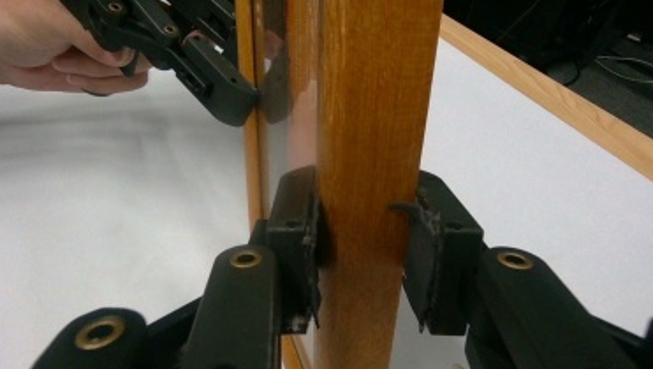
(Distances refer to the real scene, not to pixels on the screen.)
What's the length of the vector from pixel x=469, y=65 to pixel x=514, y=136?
4 inches
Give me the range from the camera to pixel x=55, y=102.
13 inches
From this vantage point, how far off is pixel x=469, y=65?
16 inches
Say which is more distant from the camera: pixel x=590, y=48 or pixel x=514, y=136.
pixel x=590, y=48
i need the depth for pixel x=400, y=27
3 inches
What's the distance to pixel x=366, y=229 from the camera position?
3 inches
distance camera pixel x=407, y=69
3 inches
